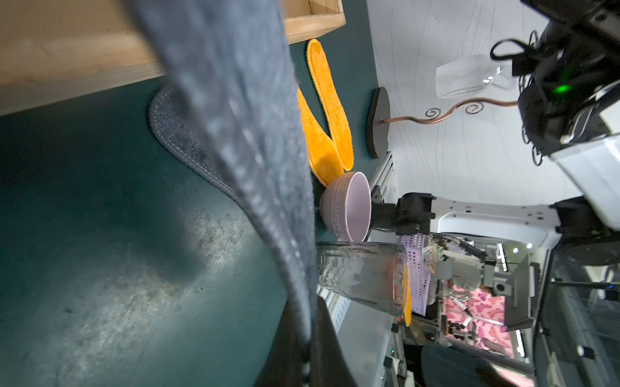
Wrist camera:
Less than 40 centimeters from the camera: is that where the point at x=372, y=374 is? no
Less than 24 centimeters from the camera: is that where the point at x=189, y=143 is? yes
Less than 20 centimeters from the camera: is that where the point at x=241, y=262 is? no
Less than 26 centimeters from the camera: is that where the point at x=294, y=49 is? no
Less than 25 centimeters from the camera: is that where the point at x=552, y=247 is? no
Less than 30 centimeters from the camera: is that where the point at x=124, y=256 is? yes
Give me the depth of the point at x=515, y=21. It's roughly 49.5 centimeters from the lens.
